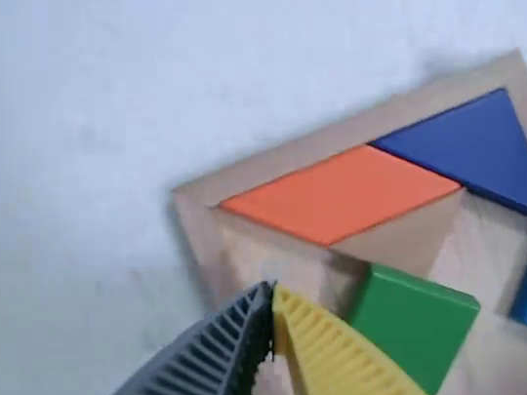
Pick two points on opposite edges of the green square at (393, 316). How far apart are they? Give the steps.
Actual size ~ 3.6 cm
Edges: (353, 295), (458, 350)
Size in pixels = sqrt((458 - 353)**2 + (350 - 295)**2) = 119 px
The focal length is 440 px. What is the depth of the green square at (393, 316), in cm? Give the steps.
Distance from the camera = focal length * actual size / size in pixels = 440 * 3.6 / 119 = 13.3 cm
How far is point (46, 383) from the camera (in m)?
0.145
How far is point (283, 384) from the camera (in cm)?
14.1
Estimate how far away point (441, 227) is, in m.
0.138
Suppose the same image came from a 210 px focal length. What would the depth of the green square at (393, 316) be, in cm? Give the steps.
Distance from the camera = focal length * actual size / size in pixels = 210 * 3.6 / 119 = 6.4 cm
